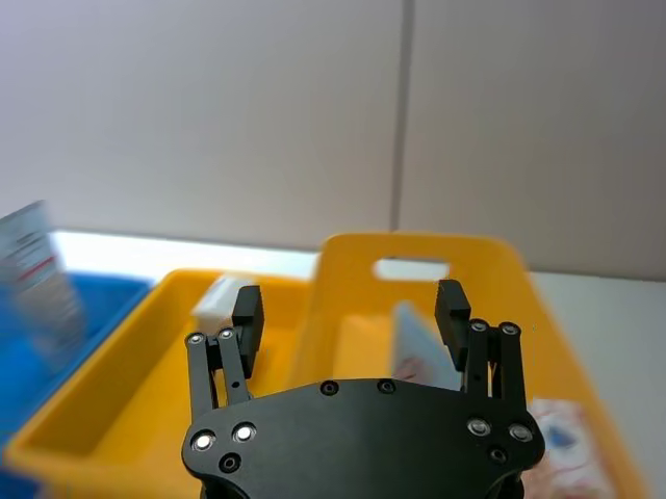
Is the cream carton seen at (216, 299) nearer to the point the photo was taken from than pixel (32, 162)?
Yes.
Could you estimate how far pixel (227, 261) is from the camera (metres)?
Roughly 0.600 m.
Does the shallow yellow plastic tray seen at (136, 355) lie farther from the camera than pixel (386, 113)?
No.
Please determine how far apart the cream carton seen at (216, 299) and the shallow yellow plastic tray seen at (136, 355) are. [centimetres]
Somewhere around 12.2 cm.
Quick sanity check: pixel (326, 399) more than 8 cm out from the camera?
Yes.
